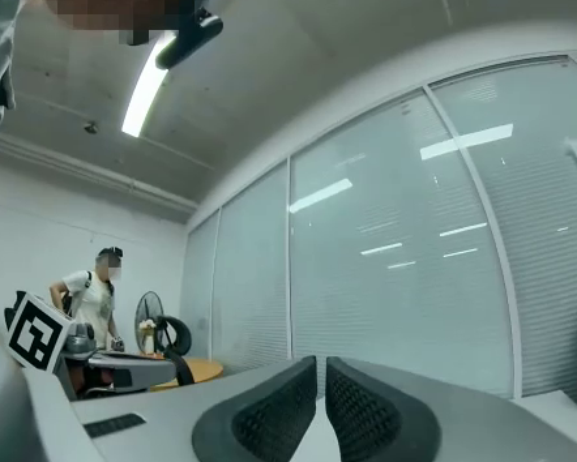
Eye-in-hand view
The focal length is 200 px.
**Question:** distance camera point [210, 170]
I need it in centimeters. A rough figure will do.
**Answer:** 329

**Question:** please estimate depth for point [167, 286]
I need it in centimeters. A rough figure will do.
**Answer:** 285

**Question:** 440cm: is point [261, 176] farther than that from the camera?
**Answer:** No

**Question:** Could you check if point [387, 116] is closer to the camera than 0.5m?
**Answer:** No

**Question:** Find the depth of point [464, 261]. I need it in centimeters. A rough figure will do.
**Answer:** 61

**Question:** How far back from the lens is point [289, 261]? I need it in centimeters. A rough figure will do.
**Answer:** 135

